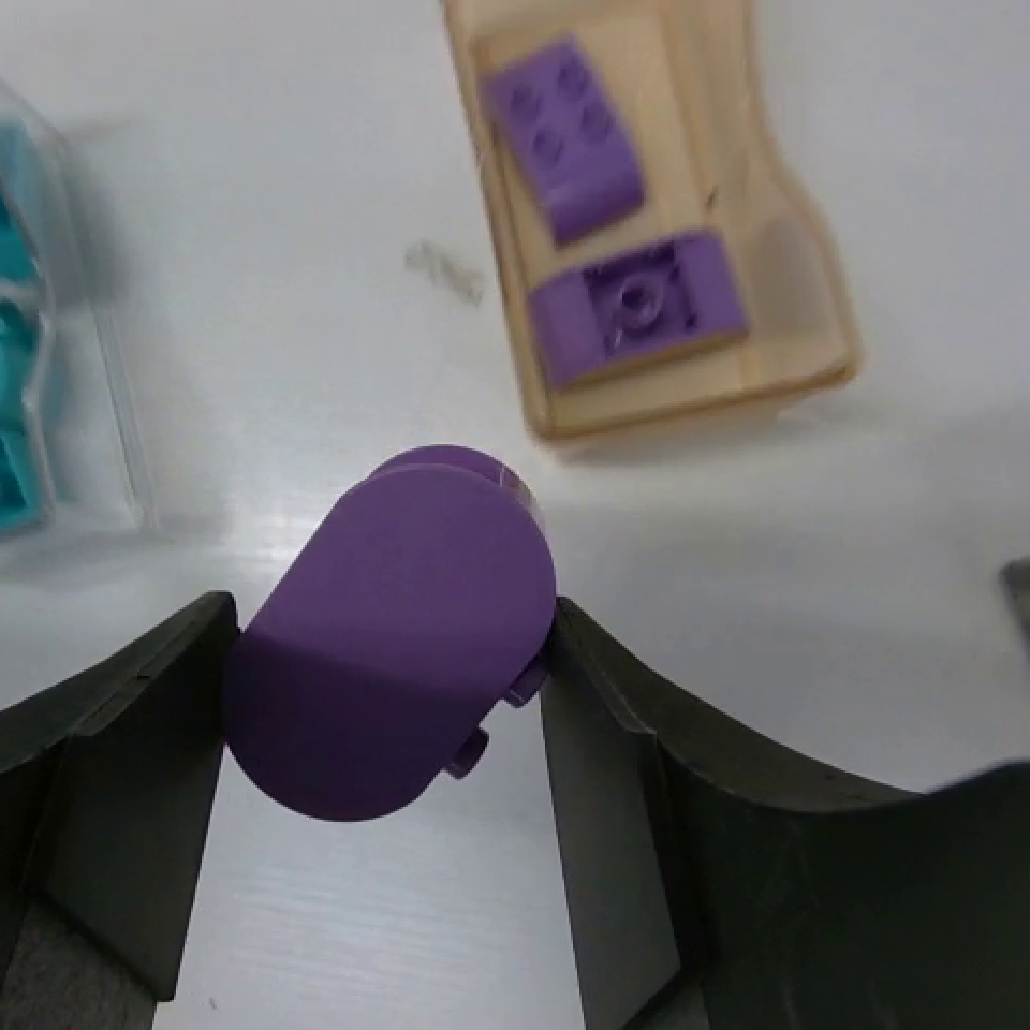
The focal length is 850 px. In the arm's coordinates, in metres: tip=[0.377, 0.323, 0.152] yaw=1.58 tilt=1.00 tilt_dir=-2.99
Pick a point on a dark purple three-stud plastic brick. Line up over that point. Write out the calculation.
Dark purple three-stud plastic brick: pixel (406, 623)
Spot straight below the gripper: (385, 616)
Error right in the picture: about 0.009 m
Error up in the picture: about -0.001 m
Picture right, in the arm's axes = (cos(yaw), sin(yaw)) = (cos(1.58), sin(1.58)) = (-0.009, 1.000)
Picture up, in the arm's axes = (-sin(yaw), cos(yaw)) = (-1.000, -0.009)
Move = error right * picture right + error up * picture up = 0.009 * (-0.009, 1.000) + (-0.001) * (-1.000, -0.009) = (0.001, 0.009) m
New position = tip + move = (0.377, 0.323) + (0.001, 0.009) = (0.378, 0.332) m
Length of the move = sqrt(0.001^2 + 0.009^2) = 0.009 m
Lined up already (within 0.02 m)? 0.009 < 0.02, so yes
